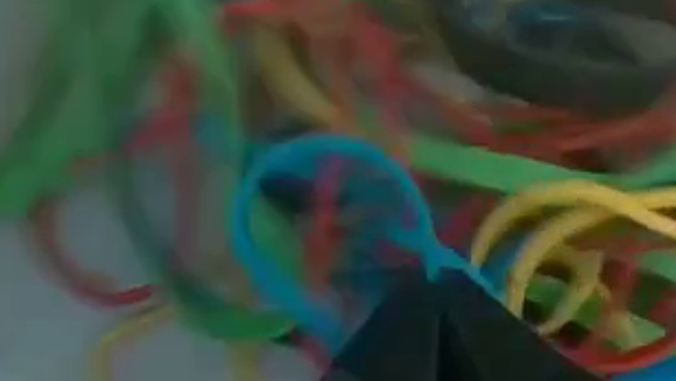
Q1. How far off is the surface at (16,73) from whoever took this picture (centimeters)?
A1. 13.8 centimeters.

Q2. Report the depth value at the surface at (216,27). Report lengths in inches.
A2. 4.9 inches.

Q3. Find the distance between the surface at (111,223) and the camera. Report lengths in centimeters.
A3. 14.3 centimeters.

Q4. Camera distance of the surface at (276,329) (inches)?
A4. 5.4 inches.

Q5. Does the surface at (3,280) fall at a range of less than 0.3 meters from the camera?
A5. Yes.

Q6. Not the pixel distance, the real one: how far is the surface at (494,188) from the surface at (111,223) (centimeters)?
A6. 7.6 centimeters.

